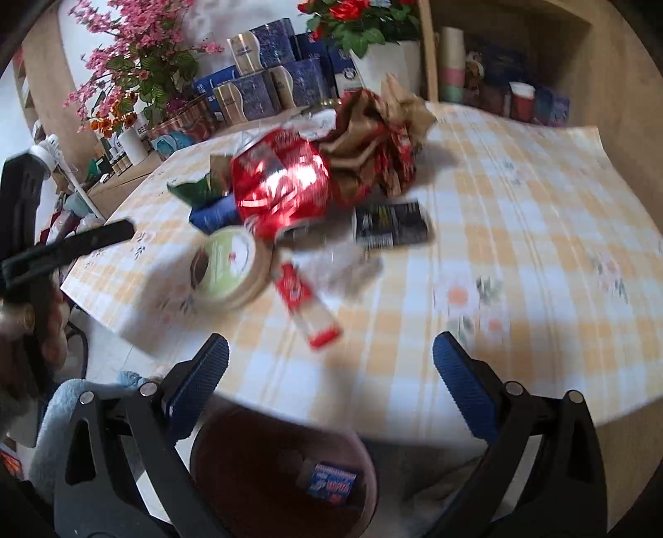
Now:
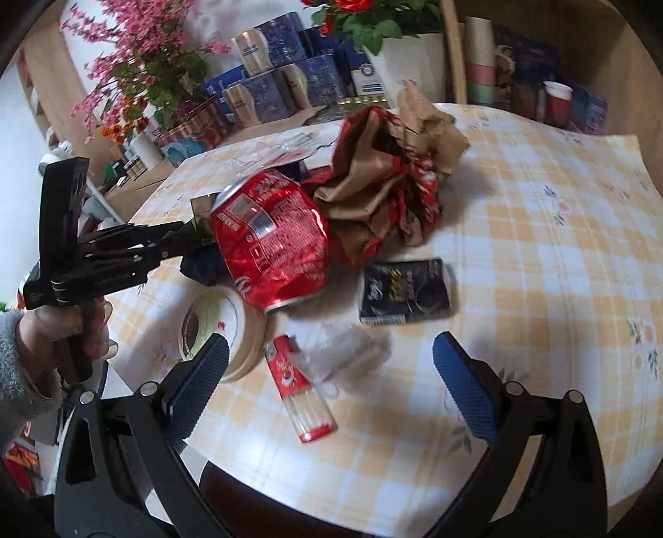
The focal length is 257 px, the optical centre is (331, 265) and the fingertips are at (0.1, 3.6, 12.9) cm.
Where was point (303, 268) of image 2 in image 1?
[310, 198]
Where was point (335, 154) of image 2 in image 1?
[337, 117]
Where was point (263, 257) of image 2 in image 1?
[273, 195]
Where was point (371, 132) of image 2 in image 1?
[363, 104]
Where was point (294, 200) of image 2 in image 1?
[303, 149]
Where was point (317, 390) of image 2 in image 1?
[322, 300]
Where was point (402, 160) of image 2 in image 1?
[385, 127]
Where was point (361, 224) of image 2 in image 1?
[353, 175]
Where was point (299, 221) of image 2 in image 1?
[306, 165]
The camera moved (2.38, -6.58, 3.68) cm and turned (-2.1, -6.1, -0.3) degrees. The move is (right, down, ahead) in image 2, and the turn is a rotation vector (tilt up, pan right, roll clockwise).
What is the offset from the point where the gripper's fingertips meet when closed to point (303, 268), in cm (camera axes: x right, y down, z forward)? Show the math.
Same point in image 1: (310, 198)
Lens distortion: small
Corrected for the turn = (310, 198) rotated by (2.1, 6.1, 0.3) degrees = (338, 188)
Disparity in y = 188 - 268 = -80 px
Pixels from centre = 188 - 265 = -77 px
Depth = (focal length · move down - pixels from centre · move ahead) / disparity = (257 · (-6.58) - (-77) · 3.68) / (-80) = (-1691.06 - (-283.36)) / (-80) = -1407.7 / (-80) = 17.6 cm
Right of the camera = (x - centre x) · depth / focal length = (303 - 331) · 17.6 / 257 = -1.9 cm
Down from the camera = (y - centre y) · depth / focal length = (268 - 265) · 17.6 / 257 = 0.2 cm
Offset = (right, down, depth) - fingertips = (-1.9, 0.2, 17.6) - (0.1, 3.6, 12.9) = (-2.0, -3.4, 4.7) cm
Between the fingers? no
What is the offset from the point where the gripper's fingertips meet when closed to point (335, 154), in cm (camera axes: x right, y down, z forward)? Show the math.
Same point in image 1: (337, 117)
Lens distortion: too large to triangulate
Depth ≈ 15.0 cm
Right of the camera ≈ 0.3 cm
Down from the camera ≈ -7.0 cm
Offset = (right, down, depth) - fingertips = (0.3, -7.0, 15.0) - (0.1, 3.6, 12.9) = (0.2, -10.6, 2.1) cm
Between the fingers? no
